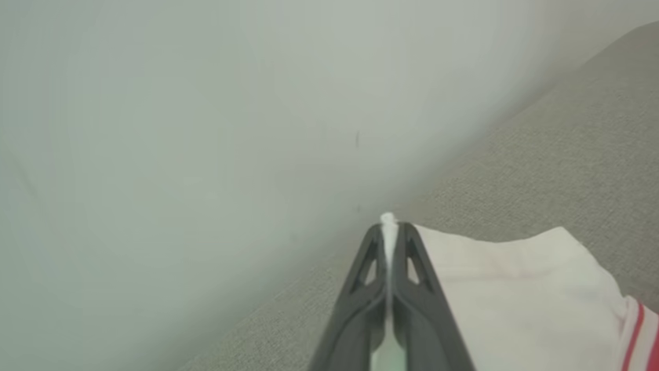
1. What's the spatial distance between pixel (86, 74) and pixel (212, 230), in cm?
About 17.4 cm, straight-line.
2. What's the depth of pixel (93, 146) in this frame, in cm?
Somewhere near 34.4 cm.
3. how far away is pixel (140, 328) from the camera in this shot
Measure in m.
The depth is 0.411 m.
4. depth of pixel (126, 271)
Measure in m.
Approximately 0.388 m.
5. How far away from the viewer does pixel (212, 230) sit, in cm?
Depth: 41.7 cm.
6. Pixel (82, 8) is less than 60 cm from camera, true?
yes
